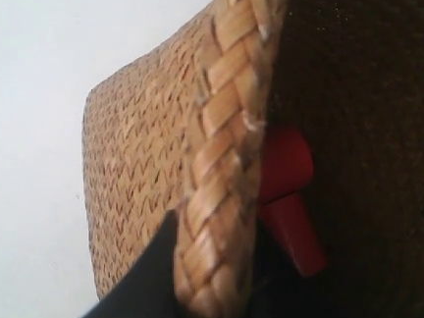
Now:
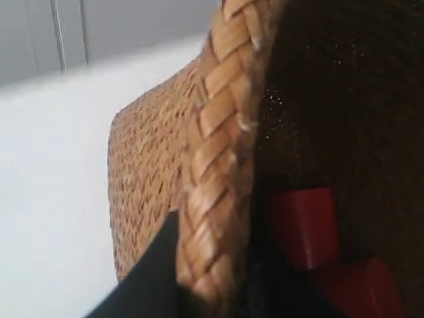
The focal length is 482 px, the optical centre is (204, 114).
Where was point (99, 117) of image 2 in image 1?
out of view
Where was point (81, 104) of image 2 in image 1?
out of view
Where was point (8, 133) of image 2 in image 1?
out of view
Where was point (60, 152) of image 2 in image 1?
[41, 36]
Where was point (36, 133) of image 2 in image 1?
[11, 13]
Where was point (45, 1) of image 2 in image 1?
out of view
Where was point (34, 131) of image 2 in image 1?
[9, 10]
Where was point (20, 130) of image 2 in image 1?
out of view
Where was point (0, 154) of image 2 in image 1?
out of view
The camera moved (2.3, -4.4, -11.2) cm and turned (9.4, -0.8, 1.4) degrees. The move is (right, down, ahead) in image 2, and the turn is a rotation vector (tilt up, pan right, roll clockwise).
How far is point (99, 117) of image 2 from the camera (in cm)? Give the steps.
Match in image 1: out of view, so can't triangulate
Depth by eye ≈ 69.8 cm
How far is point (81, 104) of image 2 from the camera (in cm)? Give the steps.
Match in image 1: out of view, so can't triangulate
Depth by eye ≈ 71.5 cm
